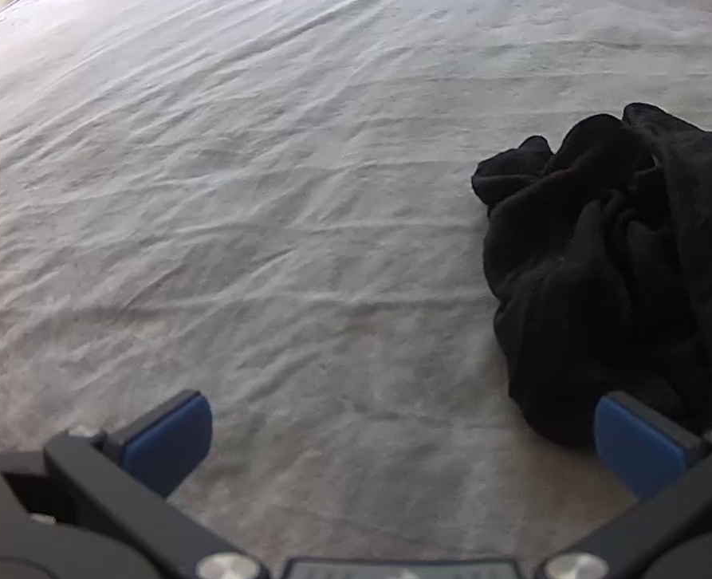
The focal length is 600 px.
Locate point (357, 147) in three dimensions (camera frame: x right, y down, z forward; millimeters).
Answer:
(0, -96, 398)

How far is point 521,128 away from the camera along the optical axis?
0.382 metres

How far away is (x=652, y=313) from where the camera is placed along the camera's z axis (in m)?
0.228

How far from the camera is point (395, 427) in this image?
0.244 meters

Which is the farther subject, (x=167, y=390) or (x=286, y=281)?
(x=286, y=281)

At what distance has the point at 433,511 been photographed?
214mm

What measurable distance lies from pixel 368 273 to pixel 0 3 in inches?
89.56

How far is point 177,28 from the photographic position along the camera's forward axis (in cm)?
68.4

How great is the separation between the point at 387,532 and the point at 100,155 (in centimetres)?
40.7

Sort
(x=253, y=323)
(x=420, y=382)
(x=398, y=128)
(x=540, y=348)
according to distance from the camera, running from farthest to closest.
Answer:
1. (x=398, y=128)
2. (x=253, y=323)
3. (x=420, y=382)
4. (x=540, y=348)

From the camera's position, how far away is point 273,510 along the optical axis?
0.226 meters

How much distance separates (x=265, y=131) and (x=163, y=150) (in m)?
0.089

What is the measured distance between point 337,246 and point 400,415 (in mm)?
117

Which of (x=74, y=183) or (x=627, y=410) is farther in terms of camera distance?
(x=74, y=183)

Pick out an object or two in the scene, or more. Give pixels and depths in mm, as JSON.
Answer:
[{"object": "black garment", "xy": [689, 269], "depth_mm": 221}]

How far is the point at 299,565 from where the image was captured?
0.064 metres

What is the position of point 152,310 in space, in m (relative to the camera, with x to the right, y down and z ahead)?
(-0.115, 0.013, 0.322)

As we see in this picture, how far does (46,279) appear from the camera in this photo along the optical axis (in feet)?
1.205
